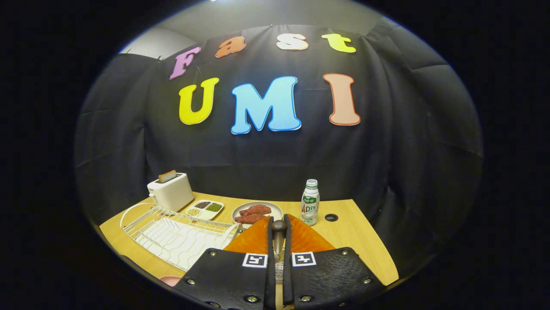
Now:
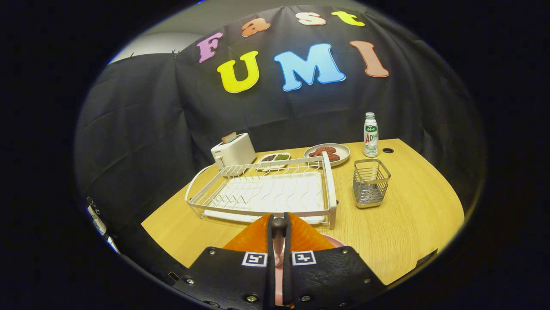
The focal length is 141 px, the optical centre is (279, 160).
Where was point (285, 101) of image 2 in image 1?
[231, 145]
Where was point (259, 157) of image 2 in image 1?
[196, 200]
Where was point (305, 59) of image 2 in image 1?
[262, 97]
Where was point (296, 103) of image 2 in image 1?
[241, 149]
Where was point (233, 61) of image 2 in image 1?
[195, 86]
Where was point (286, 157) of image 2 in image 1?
[218, 208]
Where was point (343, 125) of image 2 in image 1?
[288, 184]
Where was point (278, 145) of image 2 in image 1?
[218, 190]
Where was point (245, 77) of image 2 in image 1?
[199, 109]
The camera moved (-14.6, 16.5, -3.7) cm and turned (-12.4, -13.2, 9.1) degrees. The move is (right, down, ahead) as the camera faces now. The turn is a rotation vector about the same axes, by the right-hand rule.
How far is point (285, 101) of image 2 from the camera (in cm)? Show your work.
In image 1: (231, 145)
Lens distortion: too large to triangulate
Depth by eye ~ 70.8 cm
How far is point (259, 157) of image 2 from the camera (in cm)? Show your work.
In image 1: (196, 200)
Lens distortion: too large to triangulate
Depth by eye ~ 79.9 cm
